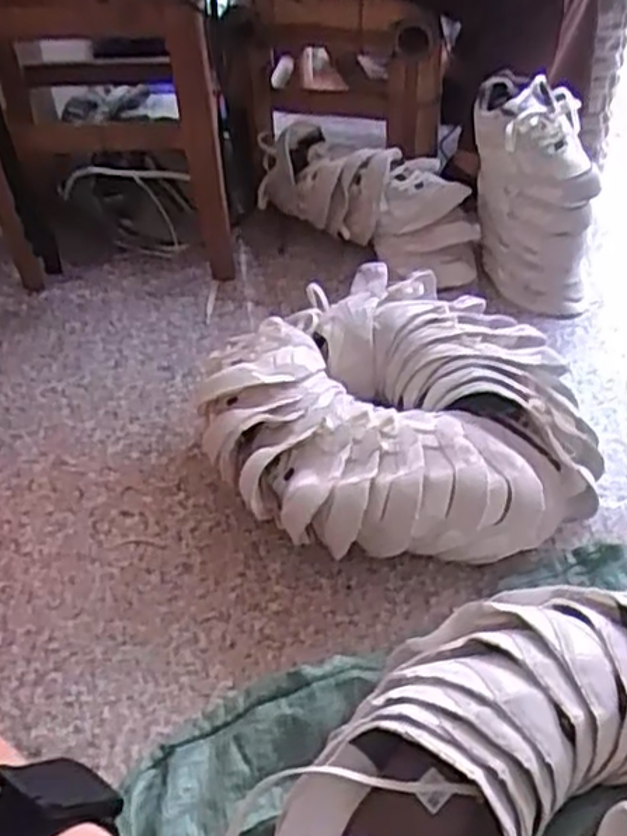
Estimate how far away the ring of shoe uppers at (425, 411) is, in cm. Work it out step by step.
Edge pixels: (202, 437), (598, 439)
Real span ≈ 42.7 cm
Apparent span = √((598 - 202)² + (439 - 437)²) = 396 px
Focal length ≈ 880 px
Depth = focal length × real span / apparent span = 880 × 42.7 / 396 = 94.9 cm
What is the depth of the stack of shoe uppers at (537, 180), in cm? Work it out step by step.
Edge pixels: (537, 75), (546, 317)
Real span ≈ 31.2 cm
Apparent span = √((546 - 537)² + (317 - 75)²) = 242 px
Depth = focal length × real span / apparent span = 880 × 31.2 / 242 = 113.5 cm
